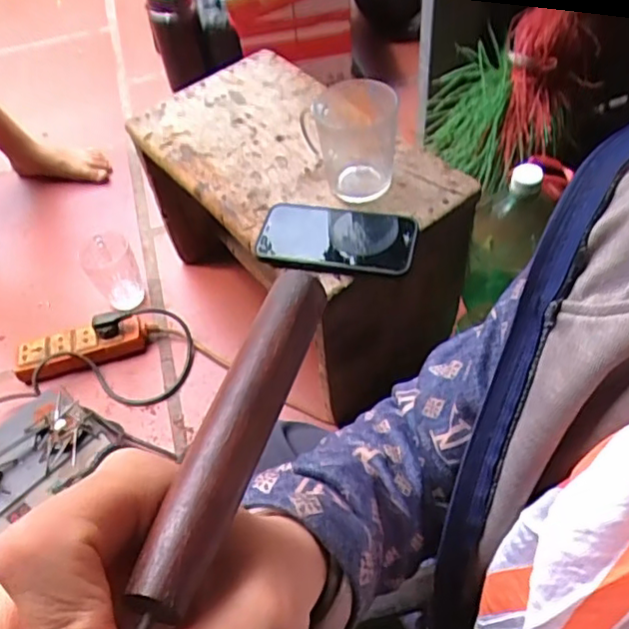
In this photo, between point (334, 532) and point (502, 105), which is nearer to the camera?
point (334, 532)

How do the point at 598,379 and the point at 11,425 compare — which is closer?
the point at 598,379

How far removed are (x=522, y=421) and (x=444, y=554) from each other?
92mm

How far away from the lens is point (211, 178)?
69.7 cm

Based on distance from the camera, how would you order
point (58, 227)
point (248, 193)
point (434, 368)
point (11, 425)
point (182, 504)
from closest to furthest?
point (182, 504)
point (434, 368)
point (248, 193)
point (11, 425)
point (58, 227)

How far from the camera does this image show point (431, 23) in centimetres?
88.5

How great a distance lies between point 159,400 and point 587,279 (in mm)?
714

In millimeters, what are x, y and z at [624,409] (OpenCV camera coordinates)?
(121, 37, 239)

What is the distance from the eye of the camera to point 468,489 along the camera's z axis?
0.972 ft

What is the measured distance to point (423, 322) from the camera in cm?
78.4

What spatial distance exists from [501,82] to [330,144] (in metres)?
0.322

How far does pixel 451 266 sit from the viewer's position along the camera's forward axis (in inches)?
29.31

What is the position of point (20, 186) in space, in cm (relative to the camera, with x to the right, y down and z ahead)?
(-52.4, -22.9, 108.8)

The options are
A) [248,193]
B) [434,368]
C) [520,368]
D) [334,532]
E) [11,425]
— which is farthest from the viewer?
[11,425]

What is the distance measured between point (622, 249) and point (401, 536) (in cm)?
16.6

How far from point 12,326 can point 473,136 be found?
756mm

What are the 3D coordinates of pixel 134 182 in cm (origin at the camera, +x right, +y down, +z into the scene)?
(-31.5, -23.1, 106.7)

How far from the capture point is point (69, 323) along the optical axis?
0.969 meters

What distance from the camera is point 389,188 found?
677mm

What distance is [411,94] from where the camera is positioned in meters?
1.173

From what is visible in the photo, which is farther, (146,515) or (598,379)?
(598,379)

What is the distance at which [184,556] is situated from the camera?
0.456ft

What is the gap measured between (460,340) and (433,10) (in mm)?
685
